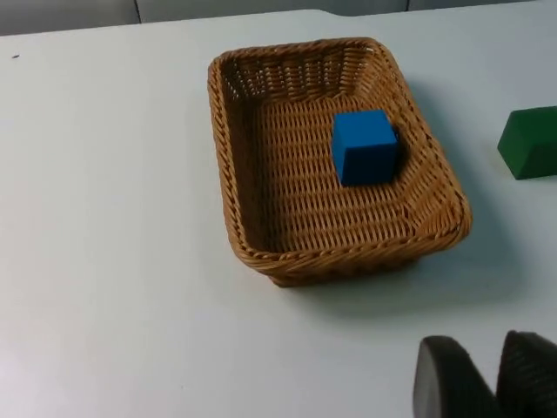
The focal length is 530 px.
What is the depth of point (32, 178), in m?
0.561
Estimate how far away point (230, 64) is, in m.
0.585
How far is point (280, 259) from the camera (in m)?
0.409
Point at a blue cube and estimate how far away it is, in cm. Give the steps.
Pixel: (365, 146)
Edges: (363, 112), (367, 185)
Span in the image = sqrt((367 - 363)^2 + (185 - 112)^2) = 73 px
Physical span ≈ 7.1 cm
Distance from the camera = focal length * physical span / span in the image = 530 * 7.1 / 73 = 51.5 cm
